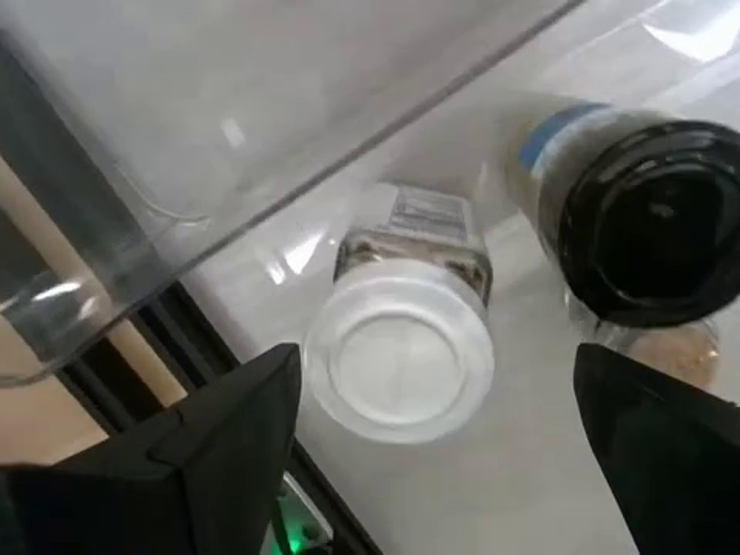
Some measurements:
farther object (the black-capped jar at (668,211) | the surface at (96,312)) - The surface at (96,312)
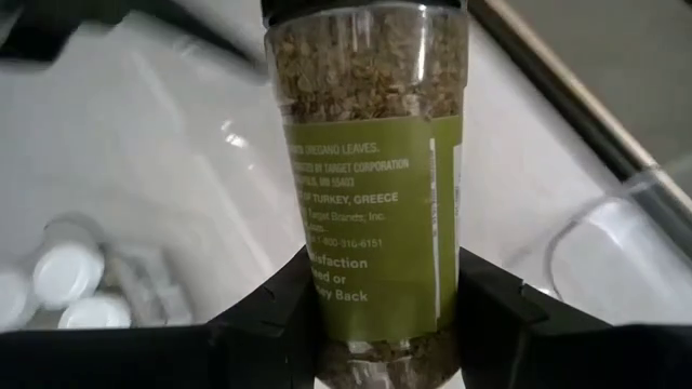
farther object (the surface at (621,278) | the green label at (368,162)) - The surface at (621,278)
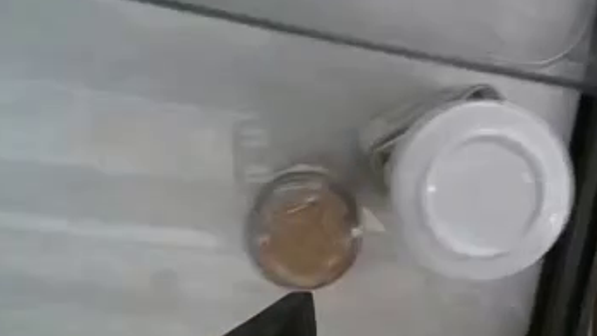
farther object (the white-capped round jar at (482,186) | the surface at (217,192)) - The surface at (217,192)
